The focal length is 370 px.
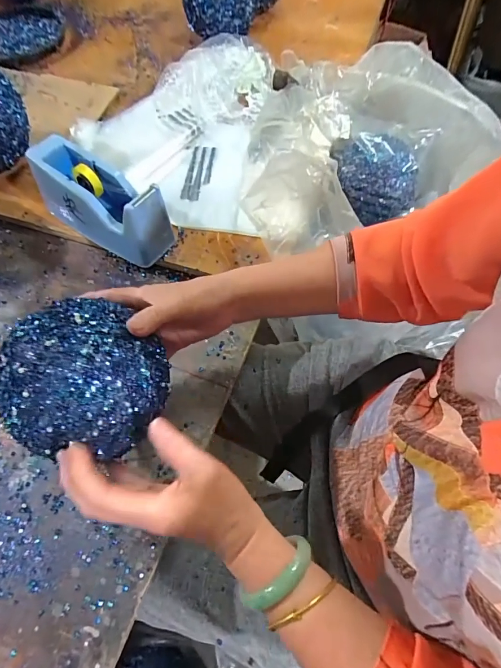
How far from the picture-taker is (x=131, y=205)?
44.3 cm

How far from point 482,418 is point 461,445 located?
22 mm

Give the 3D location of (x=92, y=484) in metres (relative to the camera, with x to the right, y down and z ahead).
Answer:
(-0.105, 0.100, 0.235)

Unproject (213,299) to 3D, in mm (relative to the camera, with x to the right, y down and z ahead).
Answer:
(-36, -32, 356)

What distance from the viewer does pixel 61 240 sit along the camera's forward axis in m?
0.55

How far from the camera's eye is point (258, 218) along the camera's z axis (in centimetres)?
50.8

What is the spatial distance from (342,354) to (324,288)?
0.547ft

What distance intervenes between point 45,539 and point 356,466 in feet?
1.07

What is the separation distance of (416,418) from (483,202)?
0.16 meters

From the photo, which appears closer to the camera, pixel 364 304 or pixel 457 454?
pixel 457 454

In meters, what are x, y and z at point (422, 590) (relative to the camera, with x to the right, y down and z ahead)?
(0.132, 0.199, 0.286)

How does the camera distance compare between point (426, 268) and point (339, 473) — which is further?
point (339, 473)

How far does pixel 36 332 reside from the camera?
0.920ft

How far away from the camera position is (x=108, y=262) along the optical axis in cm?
53.9

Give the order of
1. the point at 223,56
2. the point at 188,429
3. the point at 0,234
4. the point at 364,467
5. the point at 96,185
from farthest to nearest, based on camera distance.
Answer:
1. the point at 223,56
2. the point at 0,234
3. the point at 96,185
4. the point at 188,429
5. the point at 364,467

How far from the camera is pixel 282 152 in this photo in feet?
1.39

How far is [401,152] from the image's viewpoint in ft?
2.02

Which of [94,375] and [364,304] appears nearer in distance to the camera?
[94,375]

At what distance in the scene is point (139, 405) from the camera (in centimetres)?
29.8

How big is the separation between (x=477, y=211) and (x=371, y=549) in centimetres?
28.5

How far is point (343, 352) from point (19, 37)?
3.063ft

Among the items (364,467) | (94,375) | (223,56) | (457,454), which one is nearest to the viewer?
(457,454)

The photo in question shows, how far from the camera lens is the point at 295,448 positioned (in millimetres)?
497
